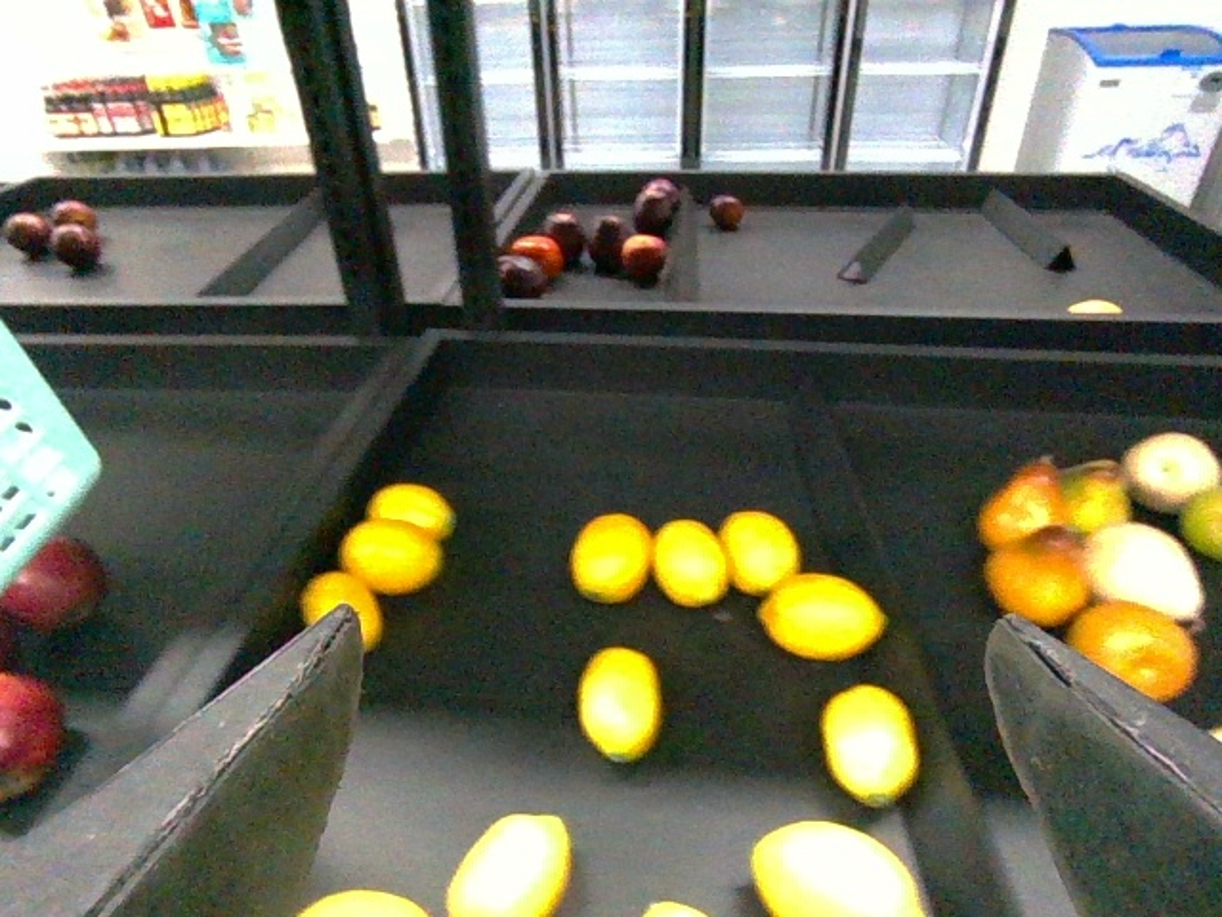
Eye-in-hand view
In the real world, how wide is the lemon seen at (816, 616) (meters)? Tell me briefly.
Answer:
0.078m wide.
Looking at this photo, what's the depth of the lemon seen at (816, 616) (meters)? Tell me briefly.
Answer:
0.588m, roughly.
Give the depth of the basket seen at (48, 459) relative to the camera. (Unit: meters) Tell me briefly.
Answer:
About 0.469m from the camera.
